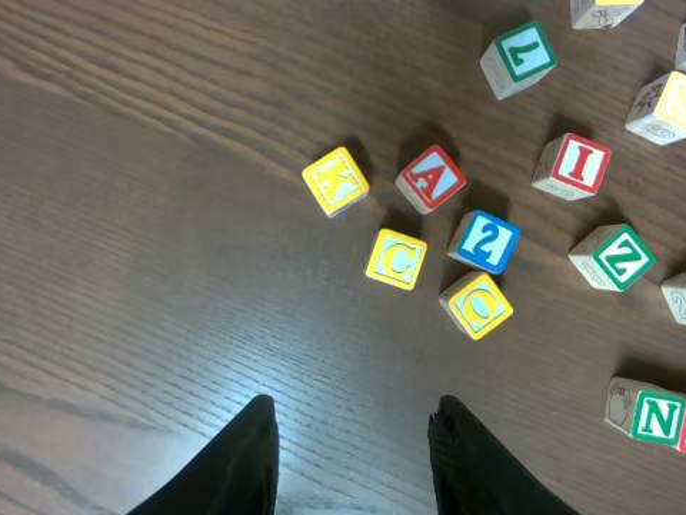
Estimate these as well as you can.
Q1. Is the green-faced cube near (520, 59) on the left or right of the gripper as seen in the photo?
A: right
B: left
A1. A: right

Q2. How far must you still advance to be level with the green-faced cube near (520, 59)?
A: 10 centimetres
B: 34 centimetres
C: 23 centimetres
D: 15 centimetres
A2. C: 23 centimetres

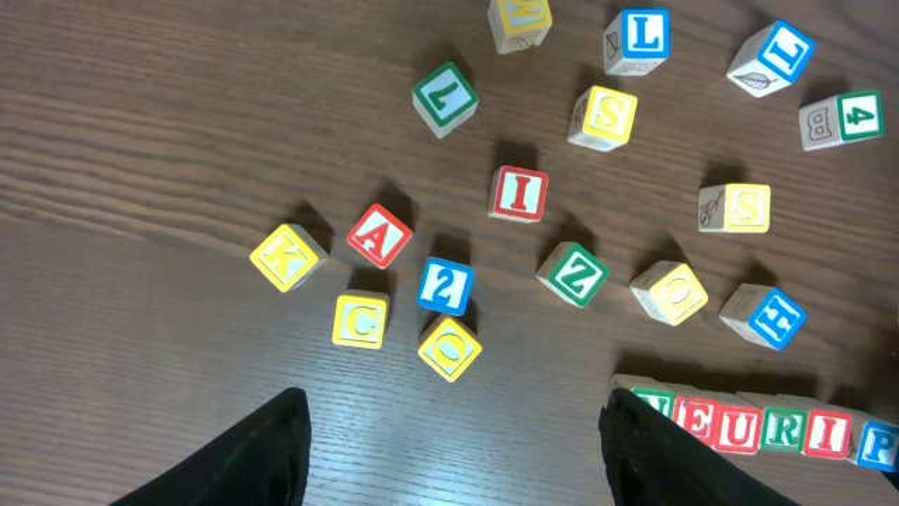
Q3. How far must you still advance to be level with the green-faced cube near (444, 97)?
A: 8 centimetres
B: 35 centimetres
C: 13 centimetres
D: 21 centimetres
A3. D: 21 centimetres

